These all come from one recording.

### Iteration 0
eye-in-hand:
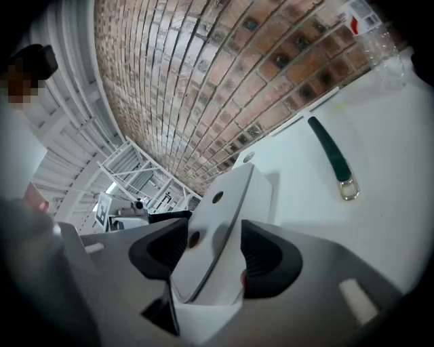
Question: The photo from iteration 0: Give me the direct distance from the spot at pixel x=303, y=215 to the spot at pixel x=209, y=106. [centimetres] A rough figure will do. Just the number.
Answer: 44


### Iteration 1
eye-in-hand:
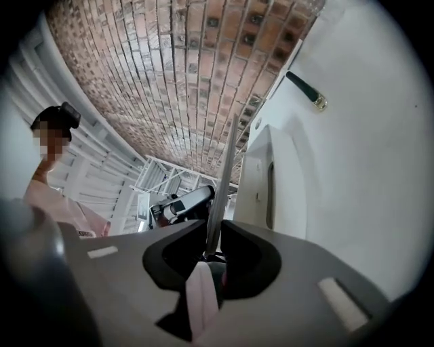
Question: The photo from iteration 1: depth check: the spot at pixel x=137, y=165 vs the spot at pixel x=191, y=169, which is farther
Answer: spot at pixel x=137, y=165

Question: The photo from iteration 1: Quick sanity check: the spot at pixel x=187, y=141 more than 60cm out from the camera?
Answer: yes


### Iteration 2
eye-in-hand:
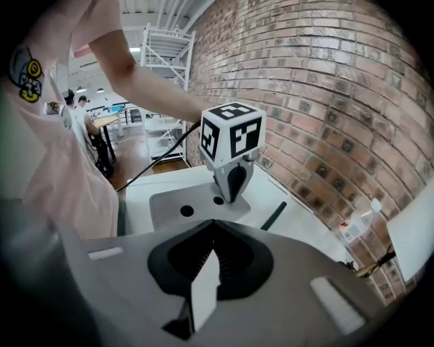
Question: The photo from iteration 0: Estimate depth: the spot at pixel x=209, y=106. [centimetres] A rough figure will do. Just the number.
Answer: 38

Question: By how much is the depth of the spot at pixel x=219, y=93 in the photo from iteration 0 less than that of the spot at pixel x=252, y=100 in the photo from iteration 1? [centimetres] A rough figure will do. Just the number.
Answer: 7

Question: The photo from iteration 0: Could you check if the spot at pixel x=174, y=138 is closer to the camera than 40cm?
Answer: no

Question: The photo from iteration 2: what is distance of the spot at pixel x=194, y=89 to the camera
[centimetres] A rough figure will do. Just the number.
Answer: 99

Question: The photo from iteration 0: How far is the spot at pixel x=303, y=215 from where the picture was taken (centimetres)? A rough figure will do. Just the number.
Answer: 10

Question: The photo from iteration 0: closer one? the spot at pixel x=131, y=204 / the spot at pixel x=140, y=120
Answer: spot at pixel x=131, y=204

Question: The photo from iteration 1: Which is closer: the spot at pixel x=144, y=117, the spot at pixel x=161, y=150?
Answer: spot at pixel x=144, y=117

